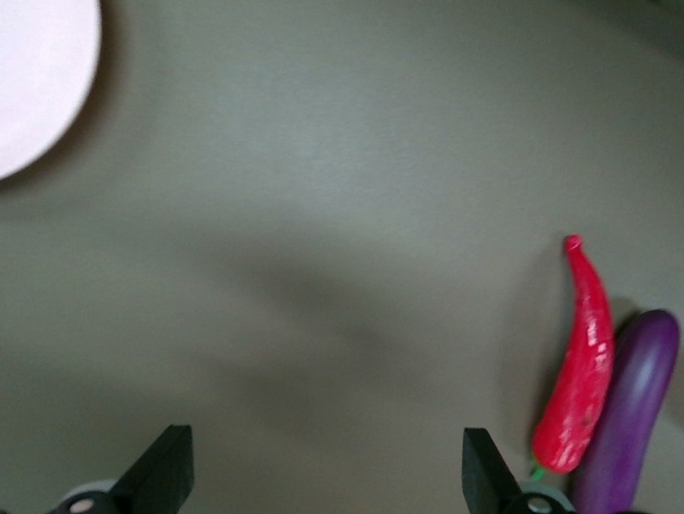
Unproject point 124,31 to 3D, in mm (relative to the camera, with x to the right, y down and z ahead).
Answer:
(-130, -135, 278)

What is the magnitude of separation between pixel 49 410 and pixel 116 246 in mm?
119

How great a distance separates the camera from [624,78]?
0.961 feet

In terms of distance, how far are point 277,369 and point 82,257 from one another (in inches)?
5.62

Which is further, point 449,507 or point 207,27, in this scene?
point 449,507

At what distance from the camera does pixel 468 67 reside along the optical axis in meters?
0.289

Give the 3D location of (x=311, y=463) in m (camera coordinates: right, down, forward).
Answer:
(-0.021, 0.143, 0.315)

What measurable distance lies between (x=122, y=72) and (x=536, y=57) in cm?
25.9

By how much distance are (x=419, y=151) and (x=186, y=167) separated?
5.83 inches

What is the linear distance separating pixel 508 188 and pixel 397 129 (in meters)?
0.083

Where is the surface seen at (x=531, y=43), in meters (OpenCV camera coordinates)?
(0.121, -0.137, 0.288)

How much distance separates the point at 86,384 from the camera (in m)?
0.303

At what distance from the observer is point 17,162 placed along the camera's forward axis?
0.864 feet

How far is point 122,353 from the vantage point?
30.1 cm

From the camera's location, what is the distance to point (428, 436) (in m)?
0.317

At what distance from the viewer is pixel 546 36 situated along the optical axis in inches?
11.35

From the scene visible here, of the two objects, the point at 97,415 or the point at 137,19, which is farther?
the point at 97,415

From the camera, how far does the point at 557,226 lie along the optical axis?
0.303 metres

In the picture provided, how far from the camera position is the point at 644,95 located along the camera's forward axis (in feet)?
0.967

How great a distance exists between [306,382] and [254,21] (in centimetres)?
23.1
